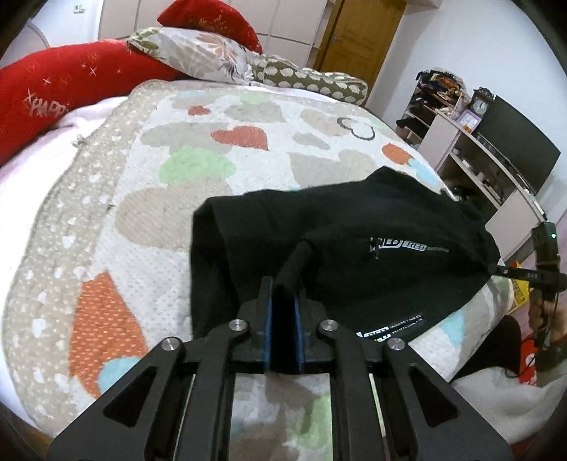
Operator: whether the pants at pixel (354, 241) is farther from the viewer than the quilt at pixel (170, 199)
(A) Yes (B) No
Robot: B
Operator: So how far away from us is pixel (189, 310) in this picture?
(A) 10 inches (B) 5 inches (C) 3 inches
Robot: B
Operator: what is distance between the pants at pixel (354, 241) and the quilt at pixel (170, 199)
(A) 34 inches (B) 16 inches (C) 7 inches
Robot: C
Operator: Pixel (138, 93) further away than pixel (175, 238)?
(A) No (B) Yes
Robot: B
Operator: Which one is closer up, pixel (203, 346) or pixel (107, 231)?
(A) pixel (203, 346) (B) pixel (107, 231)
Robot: A
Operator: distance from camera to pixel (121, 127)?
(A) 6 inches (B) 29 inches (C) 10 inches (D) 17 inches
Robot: C
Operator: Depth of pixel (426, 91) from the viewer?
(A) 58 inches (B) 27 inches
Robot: A
